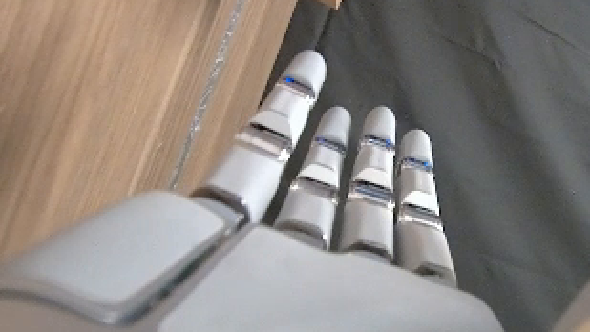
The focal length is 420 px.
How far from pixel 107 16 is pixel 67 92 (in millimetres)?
38

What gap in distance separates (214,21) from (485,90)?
0.48m

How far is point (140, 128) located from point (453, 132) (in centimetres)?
50.0

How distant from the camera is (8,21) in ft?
0.61

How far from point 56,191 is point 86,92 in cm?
5.0

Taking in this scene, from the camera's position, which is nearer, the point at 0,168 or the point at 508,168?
the point at 0,168

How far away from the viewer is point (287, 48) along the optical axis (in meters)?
0.68

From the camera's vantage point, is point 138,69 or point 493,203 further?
point 493,203

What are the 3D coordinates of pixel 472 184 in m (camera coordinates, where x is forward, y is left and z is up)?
(0.673, -0.301, -0.030)

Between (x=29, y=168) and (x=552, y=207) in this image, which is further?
(x=552, y=207)

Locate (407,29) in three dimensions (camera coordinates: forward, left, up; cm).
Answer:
(66.6, -18.4, 20.7)

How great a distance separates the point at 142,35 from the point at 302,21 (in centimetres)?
43.5

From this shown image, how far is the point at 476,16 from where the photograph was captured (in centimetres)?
65.4

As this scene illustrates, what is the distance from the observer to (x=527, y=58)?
64.9 centimetres

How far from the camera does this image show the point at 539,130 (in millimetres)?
655

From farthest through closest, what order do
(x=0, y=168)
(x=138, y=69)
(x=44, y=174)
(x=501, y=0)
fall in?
(x=501, y=0) > (x=138, y=69) > (x=44, y=174) > (x=0, y=168)

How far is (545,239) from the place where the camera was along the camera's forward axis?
668 millimetres

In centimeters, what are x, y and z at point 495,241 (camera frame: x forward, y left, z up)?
(67.6, -34.5, -12.3)

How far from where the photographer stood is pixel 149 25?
27.9cm

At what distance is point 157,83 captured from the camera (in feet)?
1.04

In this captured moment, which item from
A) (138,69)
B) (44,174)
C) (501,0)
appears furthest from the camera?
(501,0)

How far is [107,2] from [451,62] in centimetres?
55.5

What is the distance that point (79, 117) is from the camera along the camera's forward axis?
25.2cm
